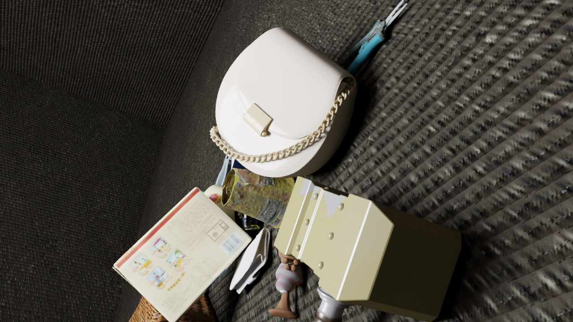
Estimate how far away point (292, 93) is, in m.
0.595
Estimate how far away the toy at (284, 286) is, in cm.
58.8
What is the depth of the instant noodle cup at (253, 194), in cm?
71.8
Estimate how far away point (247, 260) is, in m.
0.735
